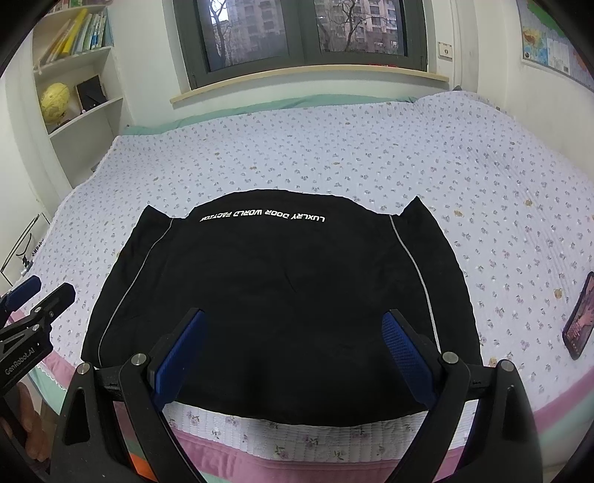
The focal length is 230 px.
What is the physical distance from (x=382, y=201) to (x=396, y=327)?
40.9cm

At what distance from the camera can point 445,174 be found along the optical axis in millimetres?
480

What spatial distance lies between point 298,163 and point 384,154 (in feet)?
0.817

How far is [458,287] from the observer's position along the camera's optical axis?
8.47 inches

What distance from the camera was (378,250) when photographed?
0.908ft

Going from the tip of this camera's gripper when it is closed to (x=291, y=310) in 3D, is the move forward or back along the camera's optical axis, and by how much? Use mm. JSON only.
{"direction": "forward", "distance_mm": 88}

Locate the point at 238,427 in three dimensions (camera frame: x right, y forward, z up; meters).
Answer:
(-0.066, 0.194, -0.204)

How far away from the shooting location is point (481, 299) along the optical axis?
0.849ft

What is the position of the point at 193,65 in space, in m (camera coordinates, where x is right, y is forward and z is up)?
(-0.561, 0.855, 0.991)

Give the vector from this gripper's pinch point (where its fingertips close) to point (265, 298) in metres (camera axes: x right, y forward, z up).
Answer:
(-0.032, 0.095, -0.014)

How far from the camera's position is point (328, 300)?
0.737 ft

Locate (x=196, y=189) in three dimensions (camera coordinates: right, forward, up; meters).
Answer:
(-0.275, 0.573, 0.160)

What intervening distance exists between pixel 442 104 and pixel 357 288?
863 millimetres

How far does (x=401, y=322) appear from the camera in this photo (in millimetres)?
91

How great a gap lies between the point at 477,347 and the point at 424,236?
169mm

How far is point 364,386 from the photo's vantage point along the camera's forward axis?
16.7 centimetres

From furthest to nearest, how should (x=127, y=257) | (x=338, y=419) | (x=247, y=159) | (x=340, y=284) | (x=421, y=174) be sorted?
(x=247, y=159) > (x=421, y=174) > (x=127, y=257) > (x=340, y=284) > (x=338, y=419)

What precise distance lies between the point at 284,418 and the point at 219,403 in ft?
0.206

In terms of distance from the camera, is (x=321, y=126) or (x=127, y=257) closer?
(x=127, y=257)

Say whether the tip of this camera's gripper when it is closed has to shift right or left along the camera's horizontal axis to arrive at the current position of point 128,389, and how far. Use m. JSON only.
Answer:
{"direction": "left", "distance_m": 0.056}

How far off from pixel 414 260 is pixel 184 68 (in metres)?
1.378

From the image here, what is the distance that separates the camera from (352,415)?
0.158 metres

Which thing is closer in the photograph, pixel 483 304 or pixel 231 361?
pixel 231 361

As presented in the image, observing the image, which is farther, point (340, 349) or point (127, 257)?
point (127, 257)

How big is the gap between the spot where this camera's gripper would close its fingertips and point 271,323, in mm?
89

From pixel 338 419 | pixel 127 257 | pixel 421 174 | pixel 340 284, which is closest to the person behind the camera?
pixel 338 419

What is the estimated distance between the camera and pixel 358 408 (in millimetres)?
159
